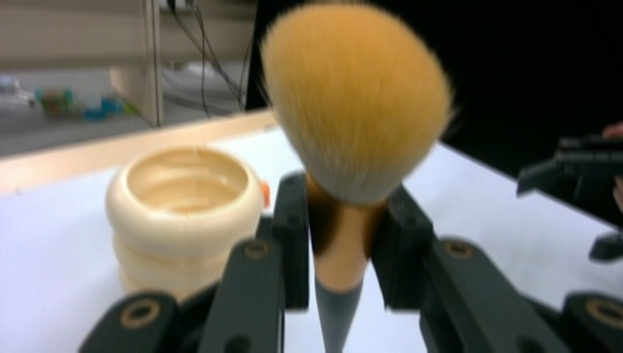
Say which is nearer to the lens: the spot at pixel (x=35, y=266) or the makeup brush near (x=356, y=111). the makeup brush near (x=356, y=111)
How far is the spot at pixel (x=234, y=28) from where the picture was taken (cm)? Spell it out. one hundred seventy-five centimetres
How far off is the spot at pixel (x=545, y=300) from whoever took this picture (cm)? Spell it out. thirty-four centimetres
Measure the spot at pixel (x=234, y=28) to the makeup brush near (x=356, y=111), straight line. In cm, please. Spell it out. one hundred ninety-two centimetres
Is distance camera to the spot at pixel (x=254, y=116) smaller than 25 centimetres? no
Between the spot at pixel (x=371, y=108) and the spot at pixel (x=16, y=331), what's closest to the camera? the spot at pixel (x=371, y=108)
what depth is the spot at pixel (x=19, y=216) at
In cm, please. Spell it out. twenty-eight centimetres
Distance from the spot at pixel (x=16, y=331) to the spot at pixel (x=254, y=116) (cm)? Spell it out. forty-five centimetres
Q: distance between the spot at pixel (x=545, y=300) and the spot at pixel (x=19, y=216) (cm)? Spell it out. fifty-two centimetres
